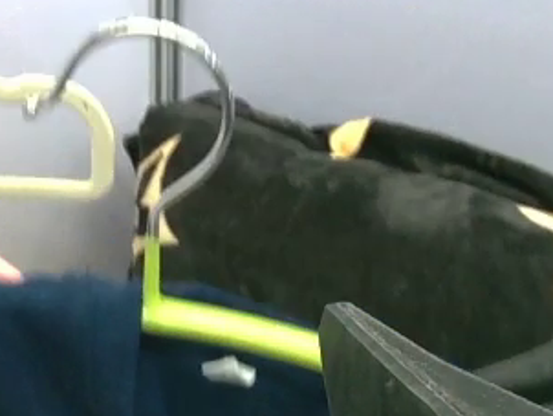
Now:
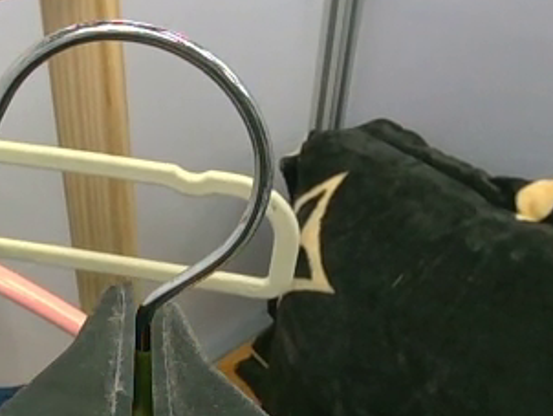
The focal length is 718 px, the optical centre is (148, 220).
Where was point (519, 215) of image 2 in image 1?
[332, 153]
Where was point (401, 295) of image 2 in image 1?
[237, 233]
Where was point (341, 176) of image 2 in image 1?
[176, 138]
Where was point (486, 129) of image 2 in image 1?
[302, 92]
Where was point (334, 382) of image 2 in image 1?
hidden
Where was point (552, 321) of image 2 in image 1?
[365, 234]
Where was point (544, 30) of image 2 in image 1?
out of view
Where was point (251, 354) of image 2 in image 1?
hidden
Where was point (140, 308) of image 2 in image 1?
on the gripper
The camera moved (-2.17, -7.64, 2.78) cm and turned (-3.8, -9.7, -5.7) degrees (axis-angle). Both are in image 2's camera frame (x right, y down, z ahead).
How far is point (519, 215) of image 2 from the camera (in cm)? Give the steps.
In image 1: (332, 153)
Lens distortion: small
Without the rotation = (332, 153) rotated by (3.8, 9.7, 5.7) degrees = (480, 125)
Parallax in y = 125 − 215 = -90 px
Pixels from centre = 125 − 220 = -95 px
Depth = (focal length × move down − pixels from centre × move ahead) / parallax = (718 × (-7.64) − (-95) × 2.78) / (-90) = (-5485.52 − (-264.1)) / (-90) = -5221.42 / (-90) = 58.0 cm
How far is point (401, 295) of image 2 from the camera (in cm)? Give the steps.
In image 1: (237, 233)
Lens distortion: small
Without the rotation = (237, 233) rotated by (3.8, 9.7, 5.7) degrees = (365, 200)
Parallax in y = 200 − 295 = -95 px
Pixels from centre = 200 − 220 = -20 px
Depth = (focal length × move down − pixels from centre × move ahead) / parallax = (718 × (-7.64) − (-20) × 2.78) / (-95) = (-5485.52 − (-55.6)) / (-95) = -5429.92 / (-95) = 57.2 cm
